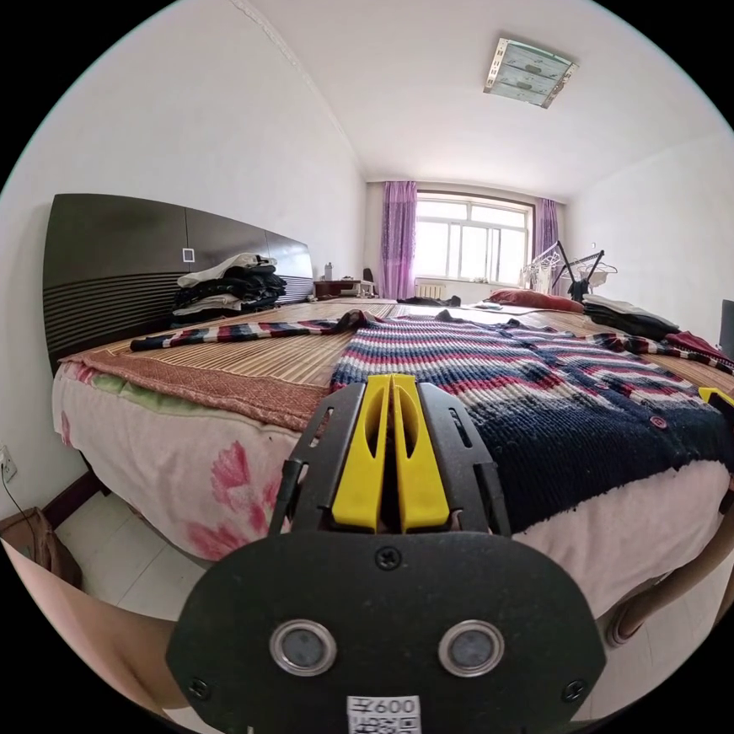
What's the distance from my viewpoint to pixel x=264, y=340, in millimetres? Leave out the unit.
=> 453
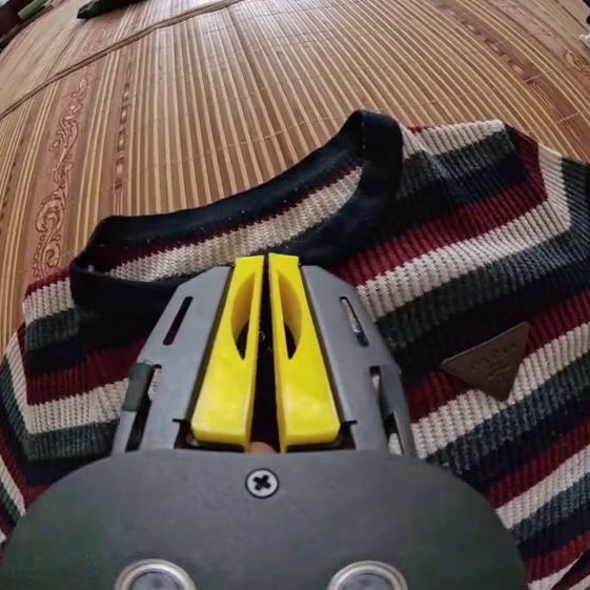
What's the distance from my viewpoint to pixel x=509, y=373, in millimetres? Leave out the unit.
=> 171
